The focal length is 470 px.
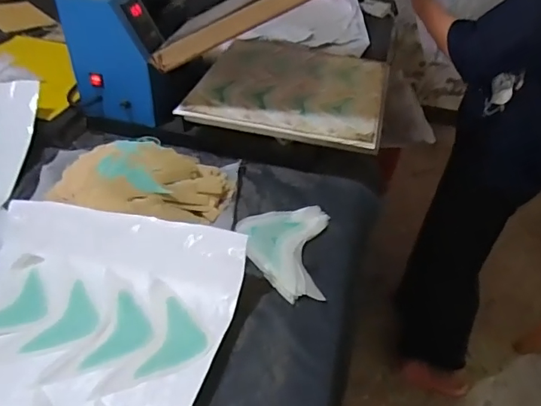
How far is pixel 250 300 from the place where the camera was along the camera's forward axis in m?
0.735

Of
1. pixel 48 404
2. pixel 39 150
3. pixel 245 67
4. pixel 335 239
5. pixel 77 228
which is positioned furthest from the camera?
pixel 245 67

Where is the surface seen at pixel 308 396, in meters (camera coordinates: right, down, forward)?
(0.050, 0.251, 0.610)

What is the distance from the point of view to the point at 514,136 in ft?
3.322

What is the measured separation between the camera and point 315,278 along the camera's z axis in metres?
0.770

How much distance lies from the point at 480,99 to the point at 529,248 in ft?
3.412

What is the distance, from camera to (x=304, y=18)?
5.039 feet

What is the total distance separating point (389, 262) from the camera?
2040 millimetres

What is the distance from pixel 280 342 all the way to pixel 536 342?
129.4 centimetres

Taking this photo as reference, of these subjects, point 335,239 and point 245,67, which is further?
point 245,67

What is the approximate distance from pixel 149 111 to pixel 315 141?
35.4cm

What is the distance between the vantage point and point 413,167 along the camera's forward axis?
192.6 centimetres

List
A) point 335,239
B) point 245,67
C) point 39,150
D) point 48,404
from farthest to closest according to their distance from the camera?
point 245,67 → point 39,150 → point 335,239 → point 48,404

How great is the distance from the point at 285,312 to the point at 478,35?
663 mm

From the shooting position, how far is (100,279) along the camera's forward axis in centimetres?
71.5

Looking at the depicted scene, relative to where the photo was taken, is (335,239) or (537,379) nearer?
(335,239)

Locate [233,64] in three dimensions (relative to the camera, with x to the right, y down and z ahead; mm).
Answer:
(-79, -302, 1037)

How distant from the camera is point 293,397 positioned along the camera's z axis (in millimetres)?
612

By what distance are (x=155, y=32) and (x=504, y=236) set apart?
1541 mm

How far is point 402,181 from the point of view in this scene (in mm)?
1970

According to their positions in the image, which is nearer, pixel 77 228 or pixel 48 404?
pixel 48 404

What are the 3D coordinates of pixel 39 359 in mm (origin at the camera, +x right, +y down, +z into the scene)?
(-300, 204, 640)

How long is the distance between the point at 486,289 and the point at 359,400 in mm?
783
